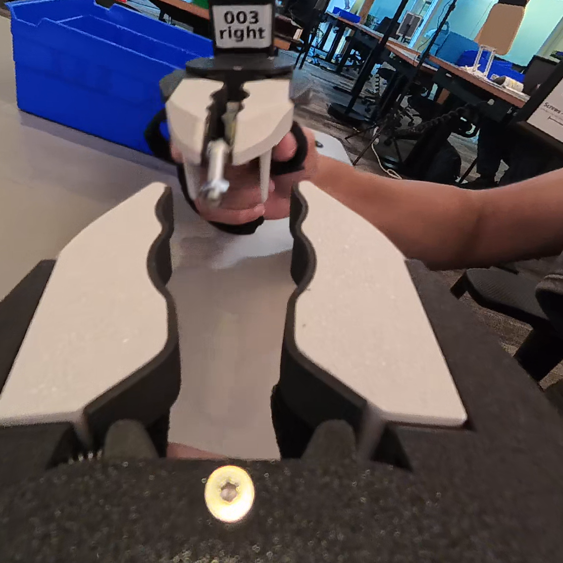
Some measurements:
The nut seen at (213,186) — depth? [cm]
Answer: 15.3 centimetres
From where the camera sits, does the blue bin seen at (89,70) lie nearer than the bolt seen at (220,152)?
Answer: nope
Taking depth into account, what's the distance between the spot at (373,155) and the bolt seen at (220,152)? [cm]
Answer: 337.5 centimetres
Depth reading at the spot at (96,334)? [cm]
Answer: 7.3 centimetres
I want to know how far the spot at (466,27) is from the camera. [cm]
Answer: 319.8 centimetres
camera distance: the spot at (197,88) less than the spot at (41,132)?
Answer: yep
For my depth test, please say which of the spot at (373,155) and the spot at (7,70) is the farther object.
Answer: the spot at (373,155)
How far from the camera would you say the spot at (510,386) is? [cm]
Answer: 7.4 centimetres
